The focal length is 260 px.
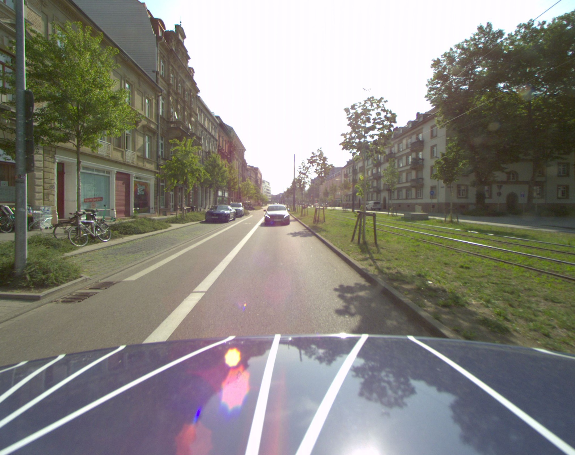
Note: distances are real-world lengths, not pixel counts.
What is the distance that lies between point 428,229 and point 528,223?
12.5 meters

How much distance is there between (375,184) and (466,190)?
92.3 feet

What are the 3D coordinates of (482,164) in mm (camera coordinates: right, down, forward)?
(22405, -7388, 30315)

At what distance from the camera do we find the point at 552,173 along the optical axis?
1495 inches

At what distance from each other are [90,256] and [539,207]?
43.5 m

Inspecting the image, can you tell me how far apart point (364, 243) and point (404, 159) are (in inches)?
1870

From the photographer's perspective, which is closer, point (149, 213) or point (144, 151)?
point (144, 151)

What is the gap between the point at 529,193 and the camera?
32485 millimetres

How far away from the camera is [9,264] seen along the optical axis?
4.63 m

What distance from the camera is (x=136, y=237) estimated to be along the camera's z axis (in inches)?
455

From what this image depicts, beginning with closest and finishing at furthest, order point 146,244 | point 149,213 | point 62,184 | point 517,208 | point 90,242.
point 90,242
point 146,244
point 62,184
point 149,213
point 517,208

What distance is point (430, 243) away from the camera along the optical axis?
10615 mm

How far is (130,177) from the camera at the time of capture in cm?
1967

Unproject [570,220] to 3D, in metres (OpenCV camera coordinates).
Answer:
(24.86, -0.71, 23.88)

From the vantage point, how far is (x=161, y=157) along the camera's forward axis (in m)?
24.0

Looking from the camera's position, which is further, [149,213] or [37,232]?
[149,213]

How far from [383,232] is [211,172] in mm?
20121

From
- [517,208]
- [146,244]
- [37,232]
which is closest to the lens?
[146,244]

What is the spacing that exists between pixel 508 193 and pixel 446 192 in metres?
8.80

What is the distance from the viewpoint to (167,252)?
29.3 feet

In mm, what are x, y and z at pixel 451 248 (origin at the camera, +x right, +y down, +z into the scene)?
(5772, 698, 9513)

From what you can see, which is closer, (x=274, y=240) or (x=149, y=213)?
(x=274, y=240)

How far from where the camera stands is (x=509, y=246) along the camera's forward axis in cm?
982
